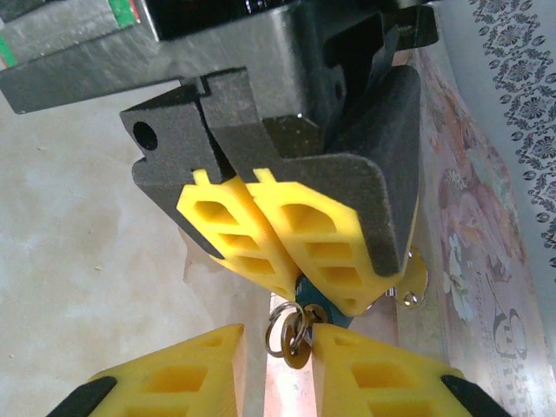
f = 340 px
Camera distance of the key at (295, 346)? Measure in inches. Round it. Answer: approx. 3in
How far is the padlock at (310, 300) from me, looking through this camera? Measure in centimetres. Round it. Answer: approx. 10cm
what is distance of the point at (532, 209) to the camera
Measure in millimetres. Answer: approx. 460mm
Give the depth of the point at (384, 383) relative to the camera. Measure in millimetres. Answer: approx. 72mm
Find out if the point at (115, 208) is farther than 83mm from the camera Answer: yes
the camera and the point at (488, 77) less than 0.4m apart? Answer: no
